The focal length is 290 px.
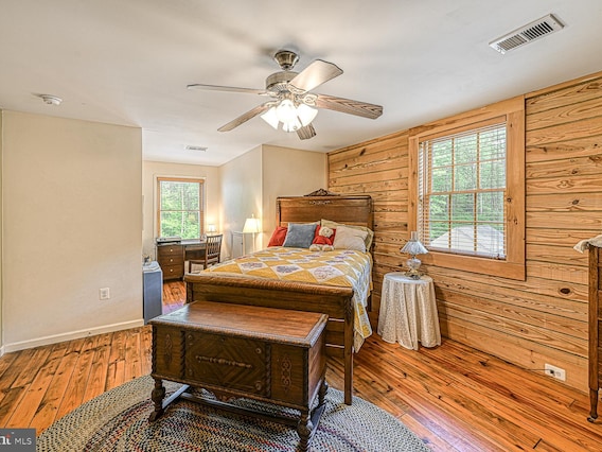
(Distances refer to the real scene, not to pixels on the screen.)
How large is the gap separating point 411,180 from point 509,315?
5.53ft

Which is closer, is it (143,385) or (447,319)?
(143,385)

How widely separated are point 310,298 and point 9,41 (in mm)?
2448

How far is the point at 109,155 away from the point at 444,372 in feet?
13.3

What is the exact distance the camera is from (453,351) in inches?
113

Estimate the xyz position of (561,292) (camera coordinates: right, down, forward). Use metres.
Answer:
(2.10, 0.53, 2.35)

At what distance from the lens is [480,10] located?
1.46 m

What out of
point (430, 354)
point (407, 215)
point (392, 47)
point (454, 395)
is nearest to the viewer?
point (392, 47)

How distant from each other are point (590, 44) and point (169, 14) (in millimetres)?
2452

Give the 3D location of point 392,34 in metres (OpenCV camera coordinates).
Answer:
(0.52, -1.09, 1.66)

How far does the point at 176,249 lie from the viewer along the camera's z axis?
565 cm

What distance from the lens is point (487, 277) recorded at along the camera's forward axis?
111 inches

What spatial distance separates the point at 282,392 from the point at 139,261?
266 centimetres

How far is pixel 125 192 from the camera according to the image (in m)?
3.40

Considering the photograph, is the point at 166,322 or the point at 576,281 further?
the point at 576,281

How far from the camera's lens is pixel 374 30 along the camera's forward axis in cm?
162

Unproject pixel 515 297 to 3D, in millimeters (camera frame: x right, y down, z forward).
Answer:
(1937, 645, 2629)

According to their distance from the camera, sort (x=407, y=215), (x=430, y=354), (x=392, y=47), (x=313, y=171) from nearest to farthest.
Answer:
(x=392, y=47) < (x=430, y=354) < (x=407, y=215) < (x=313, y=171)

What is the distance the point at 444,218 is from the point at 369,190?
3.84 feet

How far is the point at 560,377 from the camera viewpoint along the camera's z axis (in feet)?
7.70

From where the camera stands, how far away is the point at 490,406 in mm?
2054

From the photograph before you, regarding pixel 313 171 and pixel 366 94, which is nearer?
pixel 366 94

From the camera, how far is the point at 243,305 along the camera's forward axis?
2254 mm
